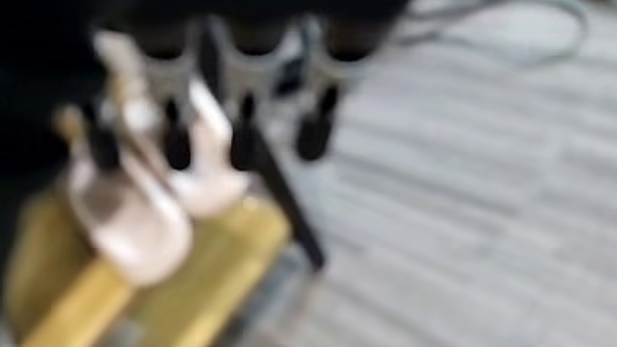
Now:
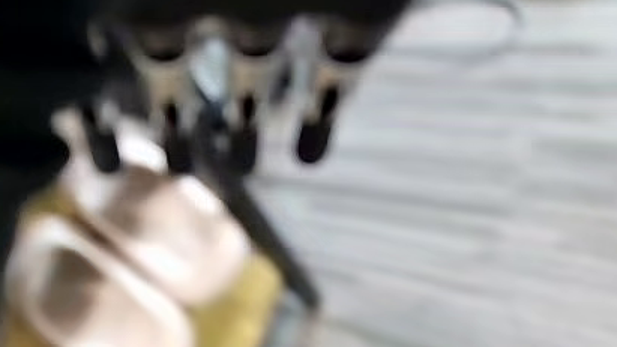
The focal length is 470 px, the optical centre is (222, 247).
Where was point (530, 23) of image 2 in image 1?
[594, 35]
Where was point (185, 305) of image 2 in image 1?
[190, 216]
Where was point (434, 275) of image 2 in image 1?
[433, 259]
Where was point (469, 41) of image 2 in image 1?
[532, 47]
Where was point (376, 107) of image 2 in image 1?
[425, 97]
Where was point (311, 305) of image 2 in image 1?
[316, 265]
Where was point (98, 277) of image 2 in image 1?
[130, 183]
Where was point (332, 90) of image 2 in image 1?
on the gripper
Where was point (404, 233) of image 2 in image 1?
[417, 217]
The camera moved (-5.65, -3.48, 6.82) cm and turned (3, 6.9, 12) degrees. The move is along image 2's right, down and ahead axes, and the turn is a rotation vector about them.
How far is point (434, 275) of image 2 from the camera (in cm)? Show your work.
Same point in image 1: (433, 259)
Lens distortion: small
Without the rotation = (433, 259) rotated by (-3, -6.9, -12) degrees = (369, 246)
Shift in x = 369 - 434 = -65 px
Pixels from centre = 369 - 222 = 147 px
Depth = (focal length · move right - pixels from centre · move ahead) / shift = (470 · (-5.65) - 147 · 6.82) / (-65) = (-2655.5 - 1002.54) / (-65) = -3658.04 / (-65) = 56.3 cm
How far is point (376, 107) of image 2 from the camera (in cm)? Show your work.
Same point in image 1: (425, 97)
Lens distortion: small
Without the rotation = (425, 97) rotated by (-3, -6.9, -12) degrees = (328, 98)
Shift in x = 328 - 376 = -48 px
Pixels from centre = 328 - 222 = 106 px
Depth = (focal length · move right - pixels from centre · move ahead) / shift = (470 · (-5.65) - 106 · 6.82) / (-48) = (-2655.5 - 722.92) / (-48) = -3378.42 / (-48) = 70.4 cm
